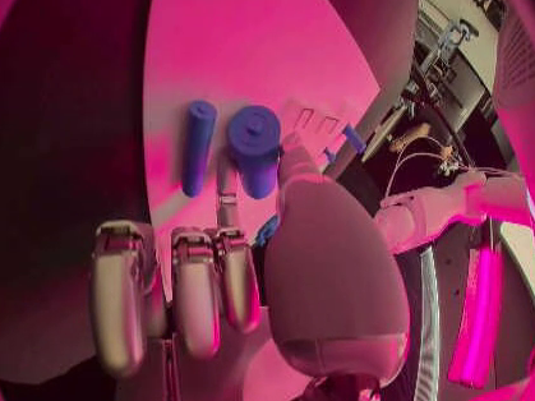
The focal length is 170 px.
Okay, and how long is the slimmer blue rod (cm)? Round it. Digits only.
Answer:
5
